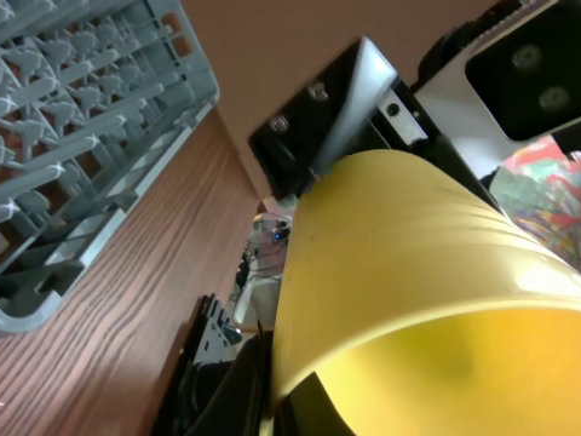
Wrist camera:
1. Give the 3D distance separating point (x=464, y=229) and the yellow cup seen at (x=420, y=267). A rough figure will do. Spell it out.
two centimetres
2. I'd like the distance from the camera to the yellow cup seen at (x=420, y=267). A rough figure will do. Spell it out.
seven centimetres
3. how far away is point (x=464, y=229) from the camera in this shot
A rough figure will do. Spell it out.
eight centimetres
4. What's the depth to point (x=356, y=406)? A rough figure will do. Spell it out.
twelve centimetres
